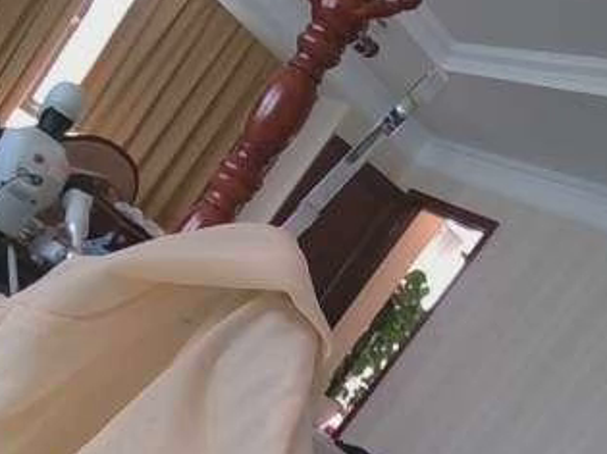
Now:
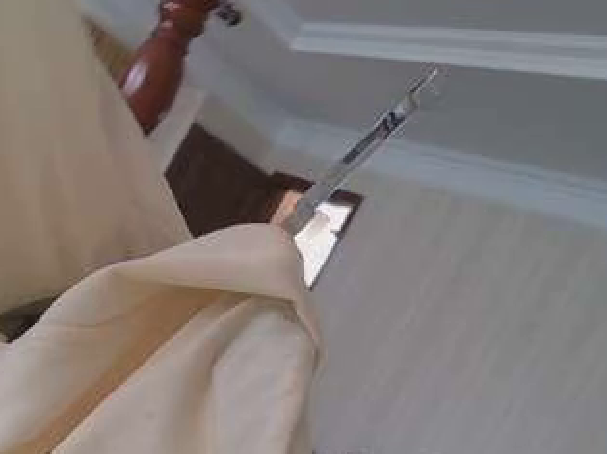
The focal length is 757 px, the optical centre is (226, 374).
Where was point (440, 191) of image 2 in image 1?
[580, 224]
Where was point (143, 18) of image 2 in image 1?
[296, 28]
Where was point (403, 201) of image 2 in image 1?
[540, 231]
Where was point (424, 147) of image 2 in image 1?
[569, 177]
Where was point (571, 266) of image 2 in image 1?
out of view
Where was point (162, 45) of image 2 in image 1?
[297, 73]
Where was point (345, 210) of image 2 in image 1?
[477, 234]
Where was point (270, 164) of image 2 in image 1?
[406, 181]
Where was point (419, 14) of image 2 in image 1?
[577, 42]
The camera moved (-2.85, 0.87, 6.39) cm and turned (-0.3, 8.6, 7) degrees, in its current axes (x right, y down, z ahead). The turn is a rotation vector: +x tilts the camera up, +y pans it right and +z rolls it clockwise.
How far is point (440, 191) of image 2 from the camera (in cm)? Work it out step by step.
Match in image 1: (580, 224)
Lens distortion: small
Corrected for the turn = (580, 224) rotated by (0.3, -8.6, -7) degrees = (431, 195)
Shift in x = 431 − 440 = -9 px, too small to triangulate
Depth by eye ≈ 455.5 cm
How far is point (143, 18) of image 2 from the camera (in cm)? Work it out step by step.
Match in image 1: (296, 28)
Lens distortion: small
Corrected for the turn = (296, 28) rotated by (0.3, -8.6, -7) degrees = (139, 24)
Shift in y = 24 − 18 = 6 px, too small to triangulate
Depth by eye ≈ 467.8 cm
